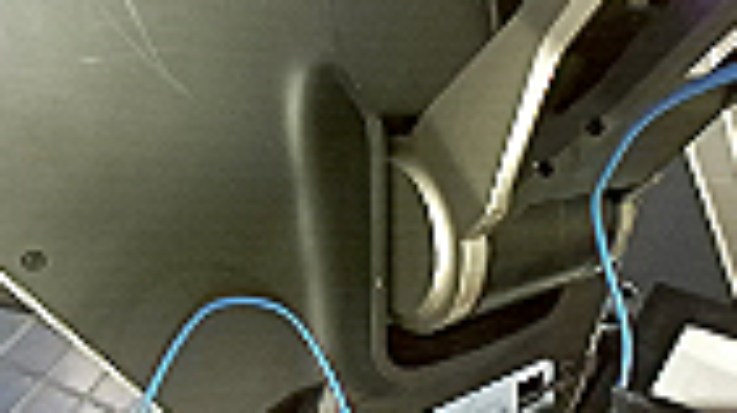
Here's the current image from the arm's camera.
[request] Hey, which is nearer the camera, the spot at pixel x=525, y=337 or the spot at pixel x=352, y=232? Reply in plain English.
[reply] The nearer one is the spot at pixel x=352, y=232.
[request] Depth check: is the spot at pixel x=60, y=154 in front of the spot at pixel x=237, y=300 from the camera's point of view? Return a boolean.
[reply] true
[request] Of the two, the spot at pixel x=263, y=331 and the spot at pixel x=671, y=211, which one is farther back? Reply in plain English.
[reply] The more distant is the spot at pixel x=671, y=211.
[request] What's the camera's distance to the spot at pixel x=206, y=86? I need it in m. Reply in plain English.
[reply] 0.269 meters or so.
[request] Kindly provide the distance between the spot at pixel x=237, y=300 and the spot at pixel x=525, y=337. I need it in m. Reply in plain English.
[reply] I get 0.242 meters.
